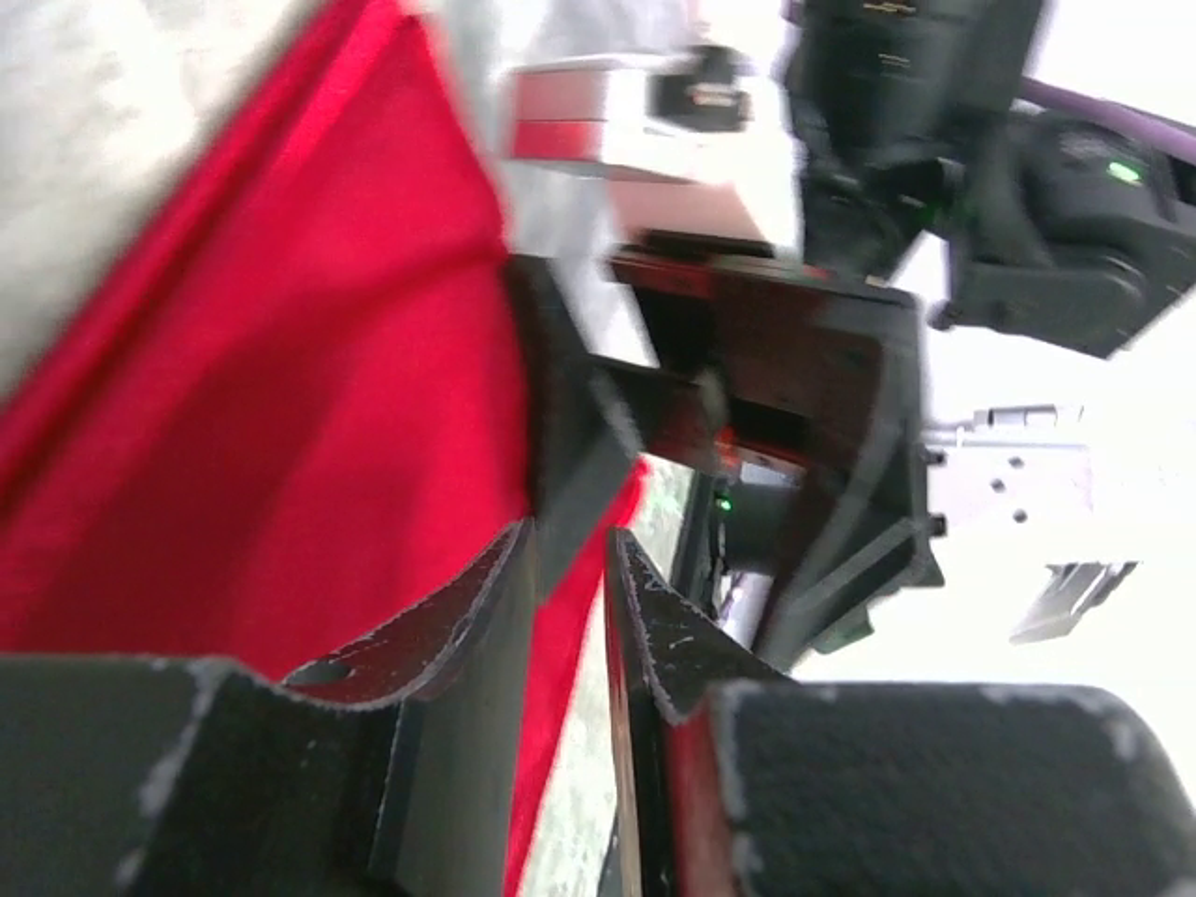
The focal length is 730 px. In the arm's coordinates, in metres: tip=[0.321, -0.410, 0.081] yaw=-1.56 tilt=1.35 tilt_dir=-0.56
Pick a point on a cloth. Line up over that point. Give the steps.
Cloth: pixel (268, 440)
Going straight down, the gripper lands at: (326, 532)
Gap right in the image ≈ -0.021 m
Gap up in the image ≈ 0.020 m
Image right, in the arm's axes = (cos(yaw), sin(yaw)) = (cos(-1.56), sin(-1.56)) = (0.011, -1.000)
Image up, in the arm's axes = (-sin(yaw), cos(yaw)) = (1.000, 0.011)
Move = gap right × image right + gap up × image up = -0.021 × (0.011, -1.000) + 0.020 × (1.000, 0.011) = (0.020, 0.021) m
New position = tip + move = (0.321, -0.410) + (0.020, 0.021) = (0.341, -0.389) m
Distance to move = √(0.020² + 0.021²) = 0.029 m
Lined up already (within 0.02 m)? 0.029 ≥ 0.02, so no
